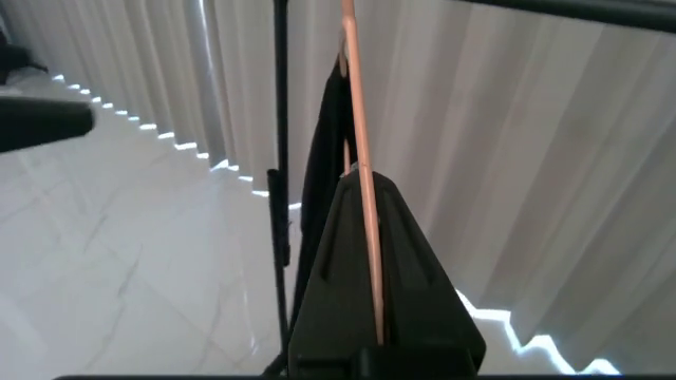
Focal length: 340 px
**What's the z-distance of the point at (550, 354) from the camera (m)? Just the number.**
1.20

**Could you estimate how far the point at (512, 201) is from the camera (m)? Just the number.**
1.09

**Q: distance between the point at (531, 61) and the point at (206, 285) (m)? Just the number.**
1.33

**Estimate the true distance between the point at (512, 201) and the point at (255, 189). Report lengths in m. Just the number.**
1.26

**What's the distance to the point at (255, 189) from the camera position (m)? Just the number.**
1.85

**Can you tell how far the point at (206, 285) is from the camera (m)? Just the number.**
1.35

